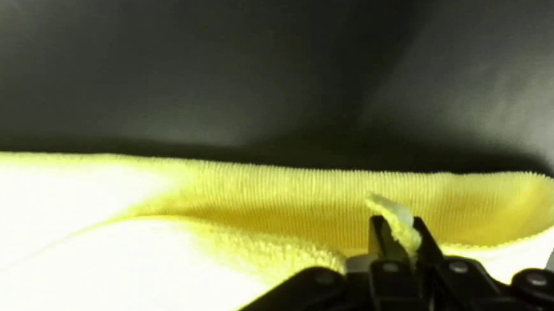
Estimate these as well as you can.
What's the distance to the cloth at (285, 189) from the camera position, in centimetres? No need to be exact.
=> 21 centimetres.
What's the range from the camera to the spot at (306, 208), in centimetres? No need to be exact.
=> 21 centimetres.
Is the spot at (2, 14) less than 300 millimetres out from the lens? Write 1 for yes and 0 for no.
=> 1
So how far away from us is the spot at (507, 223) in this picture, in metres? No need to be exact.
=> 0.20 metres.
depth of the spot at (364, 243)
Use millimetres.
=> 210 millimetres.
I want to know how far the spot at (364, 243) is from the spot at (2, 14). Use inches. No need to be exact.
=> 7 inches.
